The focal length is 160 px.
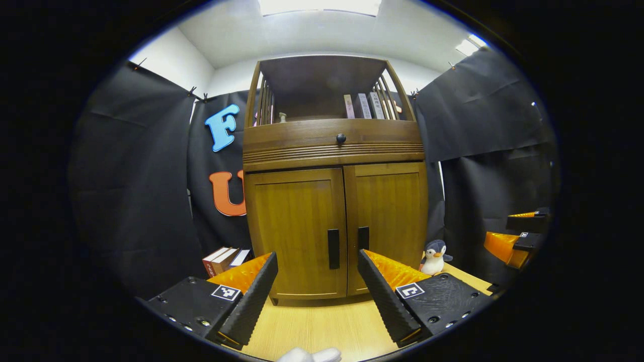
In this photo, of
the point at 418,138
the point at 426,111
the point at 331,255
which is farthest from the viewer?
the point at 426,111

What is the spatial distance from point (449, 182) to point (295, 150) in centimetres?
104.9

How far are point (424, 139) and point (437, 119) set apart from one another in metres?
0.22

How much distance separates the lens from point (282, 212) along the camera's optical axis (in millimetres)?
406

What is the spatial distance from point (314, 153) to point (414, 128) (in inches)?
13.36

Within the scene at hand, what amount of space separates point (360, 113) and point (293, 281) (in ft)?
2.57

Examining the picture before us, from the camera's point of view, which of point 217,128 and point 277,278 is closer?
point 277,278

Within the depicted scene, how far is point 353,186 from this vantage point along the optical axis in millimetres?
415

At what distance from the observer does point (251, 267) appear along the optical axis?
109 millimetres

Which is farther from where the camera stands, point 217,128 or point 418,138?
point 217,128

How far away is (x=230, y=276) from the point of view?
8.7cm

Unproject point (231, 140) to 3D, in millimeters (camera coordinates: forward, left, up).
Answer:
(837, 530, 296)

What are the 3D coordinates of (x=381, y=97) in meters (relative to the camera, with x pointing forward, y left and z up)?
(0.647, -0.303, 0.481)

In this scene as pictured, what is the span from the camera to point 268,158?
410 mm

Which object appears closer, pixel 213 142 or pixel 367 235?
pixel 367 235

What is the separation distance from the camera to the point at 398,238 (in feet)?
1.37

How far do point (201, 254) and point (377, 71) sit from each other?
57.59 inches

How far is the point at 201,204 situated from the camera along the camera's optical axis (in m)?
0.79

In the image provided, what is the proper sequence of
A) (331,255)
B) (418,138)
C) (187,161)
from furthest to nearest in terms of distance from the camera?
(187,161), (418,138), (331,255)

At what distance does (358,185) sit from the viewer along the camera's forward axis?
1.365 feet

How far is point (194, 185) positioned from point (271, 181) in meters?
0.74

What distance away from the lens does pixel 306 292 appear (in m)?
0.41

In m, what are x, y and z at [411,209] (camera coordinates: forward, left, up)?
(0.419, -0.273, -0.091)
